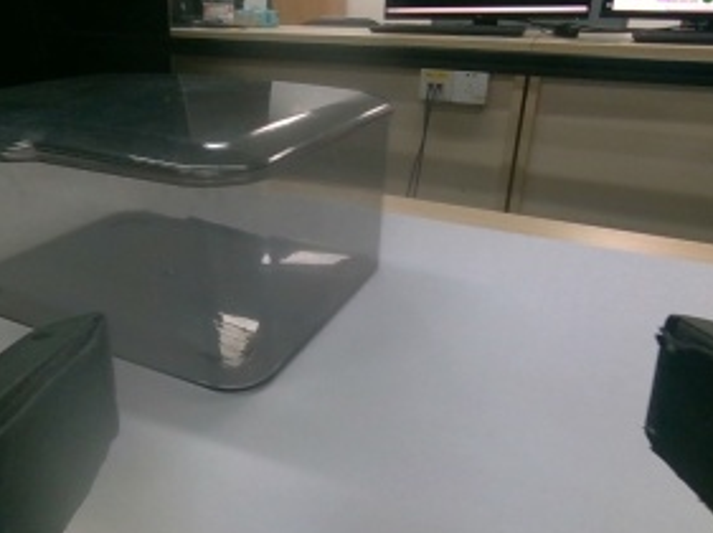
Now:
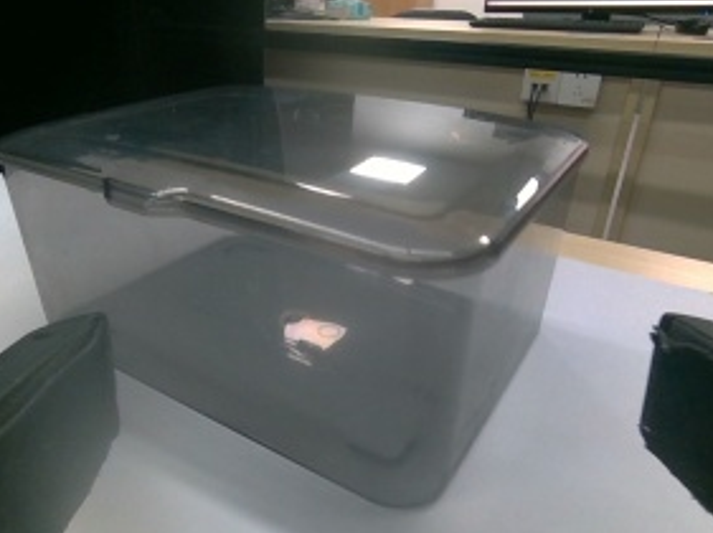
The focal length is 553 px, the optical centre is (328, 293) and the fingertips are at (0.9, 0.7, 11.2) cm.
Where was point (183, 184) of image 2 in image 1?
[35, 137]
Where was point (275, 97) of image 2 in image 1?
[139, 80]
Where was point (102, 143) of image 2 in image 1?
out of view
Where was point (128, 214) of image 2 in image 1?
out of view
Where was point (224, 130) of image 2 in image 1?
[81, 100]
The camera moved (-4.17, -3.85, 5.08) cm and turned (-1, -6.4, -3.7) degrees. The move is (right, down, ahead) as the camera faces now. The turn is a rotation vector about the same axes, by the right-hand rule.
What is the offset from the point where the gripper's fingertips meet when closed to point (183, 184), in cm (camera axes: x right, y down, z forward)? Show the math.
Match in image 1: (35, 137)
Lens distortion: small
Without the rotation = (35, 137) rotated by (1, 6.4, 3.7) degrees = (119, 119)
Parallax in y = 119 - 184 = -65 px
Pixels from centre = 119 - 293 = -174 px
Depth = (focal length * move down - pixels from centre * move ahead) / parallax = (553 * (-3.85) - (-174) * 5.08) / (-65) = (-2129.05 - (-883.92)) / (-65) = -1245.13 / (-65) = 19.2 cm
Right of the camera = (x - centre x) * depth / focal length = (183 - 328) * 19.2 / 553 = -5.0 cm
Down from the camera = (y - centre y) * depth / focal length = (184 - 293) * 19.2 / 553 = -3.8 cm
From the fingertips = (right, down, depth) - fingertips = (-5.0, -3.8, 19.2) - (0.9, 0.7, 11.2) = (-5.9, -4.5, 8.0) cm
If I closed now, would that point be between the fingertips? no
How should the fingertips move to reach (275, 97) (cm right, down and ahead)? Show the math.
Match in image 1: (139, 80)
Lens distortion: small
Without the rotation = (139, 80) rotated by (1, 6.4, 3.7) degrees = (219, 66)
Parallax in x = 219 - 275 = -56 px
Pixels from centre = 219 - 328 = -109 px
Depth = (focal length * move right - pixels from centre * move ahead) / parallax = (553 * (-4.17) - (-109) * 5.08) / (-56) = (-2306.01 - (-553.72)) / (-56) = -1752.29 / (-56) = 31.3 cm
Right of the camera = (x - centre x) * depth / focal length = (275 - 328) * 31.3 / 553 = -3.0 cm
Down from the camera = (y - centre y) * depth / focal length = (97 - 293) * 31.3 / 553 = -11.1 cm
From the fingertips = (right, down, depth) - fingertips = (-3.0, -11.1, 31.3) - (0.9, 0.7, 11.2) = (-3.9, -11.8, 20.1) cm
If I closed now, would that point be between the fingertips? no
